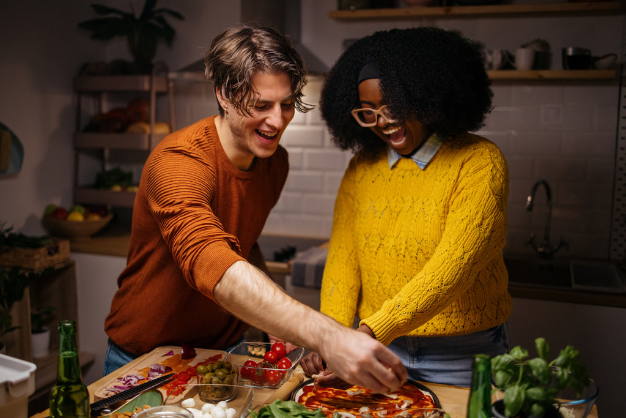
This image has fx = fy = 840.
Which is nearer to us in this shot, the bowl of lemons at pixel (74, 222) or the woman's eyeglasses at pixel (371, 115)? The woman's eyeglasses
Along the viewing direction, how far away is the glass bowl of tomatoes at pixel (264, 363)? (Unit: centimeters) 167 centimeters
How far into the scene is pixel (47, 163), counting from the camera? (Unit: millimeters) 3224 millimeters
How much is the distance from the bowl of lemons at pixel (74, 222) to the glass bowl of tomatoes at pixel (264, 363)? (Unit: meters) 1.68 meters
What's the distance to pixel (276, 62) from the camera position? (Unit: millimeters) 1722 millimeters
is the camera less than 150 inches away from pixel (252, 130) Yep
